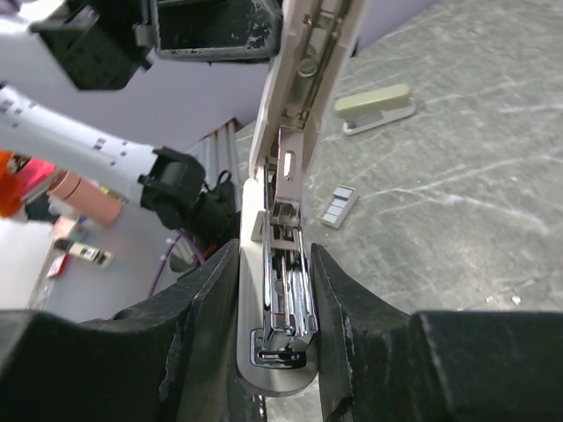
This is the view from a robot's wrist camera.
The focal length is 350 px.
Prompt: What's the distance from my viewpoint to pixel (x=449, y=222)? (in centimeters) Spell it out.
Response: Thirty-six centimetres.

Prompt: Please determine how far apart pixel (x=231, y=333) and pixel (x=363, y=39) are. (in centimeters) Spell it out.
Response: Sixty-seven centimetres.

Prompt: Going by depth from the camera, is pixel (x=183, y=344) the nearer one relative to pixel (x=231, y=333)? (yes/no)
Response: Yes.

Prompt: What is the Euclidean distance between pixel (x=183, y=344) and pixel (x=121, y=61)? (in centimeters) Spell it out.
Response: Twenty-seven centimetres.

